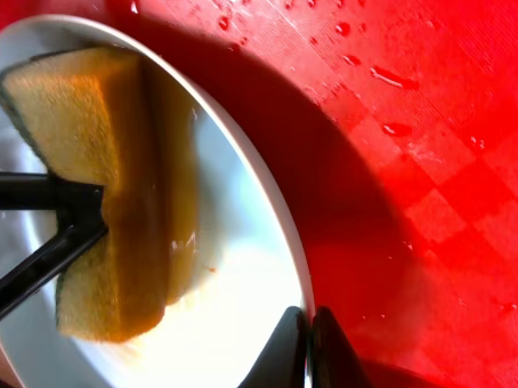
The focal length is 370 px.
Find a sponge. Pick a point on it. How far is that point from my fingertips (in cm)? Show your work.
Where the fingertips would meet: pixel (307, 322), depth ≈ 9.5 cm
Sponge: pixel (72, 96), depth ≈ 10.9 cm
Forward = object depth - fingertip depth = 10.9 - 9.5 = 1.4 cm
Right of the fingertips ≈ -7.0 cm
Down from the fingertips ≈ -6.2 cm
Total distance = √(forward² + right² + down²) = √(1.4² + (-7.0)² + (-6.2)²) = 9.5 cm
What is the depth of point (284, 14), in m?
0.097
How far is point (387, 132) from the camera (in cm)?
9.5
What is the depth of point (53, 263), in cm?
11.4
